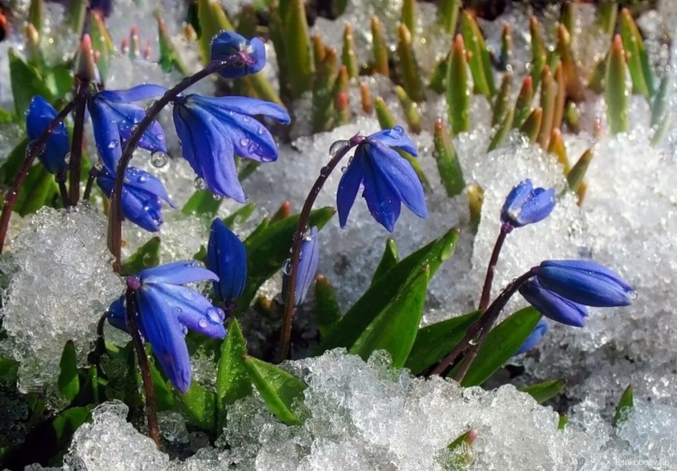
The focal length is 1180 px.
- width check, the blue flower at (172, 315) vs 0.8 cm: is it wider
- yep
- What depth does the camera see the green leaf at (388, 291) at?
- 22.3 cm
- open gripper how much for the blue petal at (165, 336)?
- 0.6 cm
